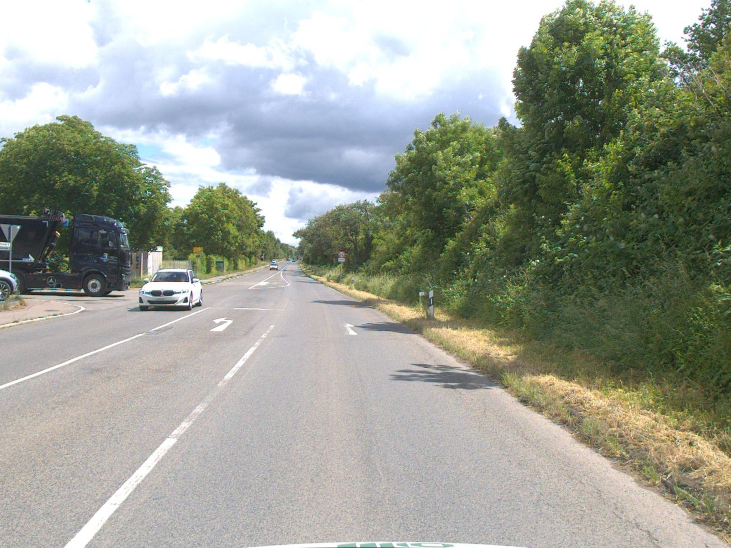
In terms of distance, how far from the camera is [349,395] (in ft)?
29.7

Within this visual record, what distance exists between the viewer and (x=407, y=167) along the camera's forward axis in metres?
35.8

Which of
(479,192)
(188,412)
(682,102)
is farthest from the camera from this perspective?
(479,192)

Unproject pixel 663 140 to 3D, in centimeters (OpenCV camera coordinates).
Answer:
(586, -250, 1458)

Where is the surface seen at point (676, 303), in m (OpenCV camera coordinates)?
(4.10, 0.37, 9.76)

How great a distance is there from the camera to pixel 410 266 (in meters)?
44.1

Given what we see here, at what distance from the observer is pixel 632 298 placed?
1097 centimetres

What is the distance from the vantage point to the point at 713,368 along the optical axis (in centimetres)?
855

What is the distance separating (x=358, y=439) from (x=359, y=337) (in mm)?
10394

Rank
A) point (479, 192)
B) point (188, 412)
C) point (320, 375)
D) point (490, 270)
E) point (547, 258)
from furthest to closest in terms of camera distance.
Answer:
point (479, 192), point (490, 270), point (547, 258), point (320, 375), point (188, 412)

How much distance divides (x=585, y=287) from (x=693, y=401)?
659cm

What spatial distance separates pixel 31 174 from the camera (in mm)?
44486

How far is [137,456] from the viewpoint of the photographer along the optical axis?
5.89 meters

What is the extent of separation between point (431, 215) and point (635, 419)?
1172 inches

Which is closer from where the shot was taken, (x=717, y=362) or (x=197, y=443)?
(x=197, y=443)

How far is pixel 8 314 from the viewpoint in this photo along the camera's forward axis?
22.2 meters

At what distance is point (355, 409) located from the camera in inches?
317

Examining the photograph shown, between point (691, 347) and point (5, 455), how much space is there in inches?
312

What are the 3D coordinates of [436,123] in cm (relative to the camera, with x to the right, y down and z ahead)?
(357, -721, 3705)

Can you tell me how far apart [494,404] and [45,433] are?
4.81 meters

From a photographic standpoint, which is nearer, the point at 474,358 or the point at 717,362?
the point at 717,362

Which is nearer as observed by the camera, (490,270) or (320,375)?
(320,375)

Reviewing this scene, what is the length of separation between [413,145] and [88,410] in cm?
3075
